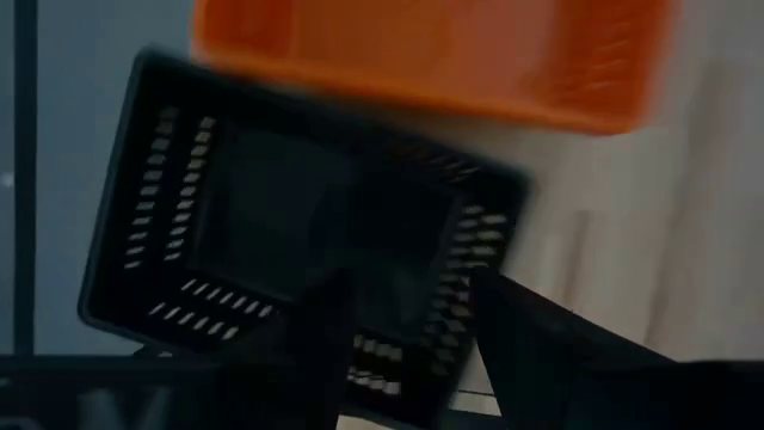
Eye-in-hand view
### Which way is the orange basket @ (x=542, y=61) from the gripper, left or right?
right

### If I want the jaws centered on the orange basket vertically in the wrist view, how far up or down do I go, in cm? Roughly is fine. Say it as you would aloud.
up by six centimetres

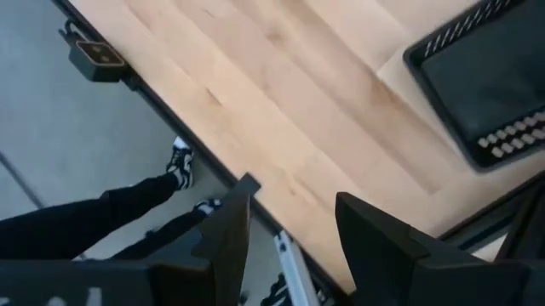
### Which way is the black basket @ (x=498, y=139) from the gripper, left or right?
right

